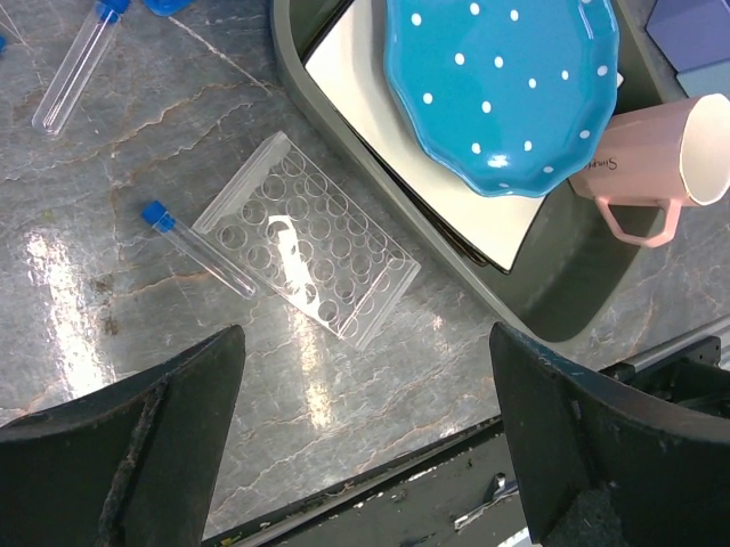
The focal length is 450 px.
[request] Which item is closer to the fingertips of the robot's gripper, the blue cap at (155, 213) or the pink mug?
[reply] The blue cap.
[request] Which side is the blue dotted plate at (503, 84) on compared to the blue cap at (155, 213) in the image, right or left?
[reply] Right.
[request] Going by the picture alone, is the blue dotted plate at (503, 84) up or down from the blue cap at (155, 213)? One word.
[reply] Up.
